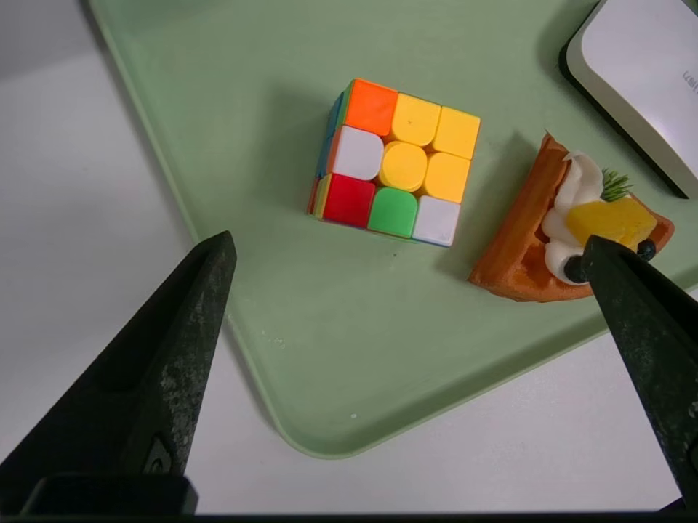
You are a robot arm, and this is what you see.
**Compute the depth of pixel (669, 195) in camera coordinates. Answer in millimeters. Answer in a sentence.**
The distance from the camera to pixel (669, 195) is 274 mm.

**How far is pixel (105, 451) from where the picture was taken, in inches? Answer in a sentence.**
In camera coordinates, pixel (105, 451) has a depth of 2.6 in.

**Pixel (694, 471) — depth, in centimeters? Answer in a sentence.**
The estimated depth of pixel (694, 471) from the camera is 7.8 cm.

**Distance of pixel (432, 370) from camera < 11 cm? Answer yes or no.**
no

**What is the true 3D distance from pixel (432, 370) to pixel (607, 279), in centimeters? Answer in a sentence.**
Taking depth into account, pixel (432, 370) and pixel (607, 279) are 15.9 cm apart.

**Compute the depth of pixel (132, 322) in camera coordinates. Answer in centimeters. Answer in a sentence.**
Pixel (132, 322) appears at a camera distance of 9.0 cm.

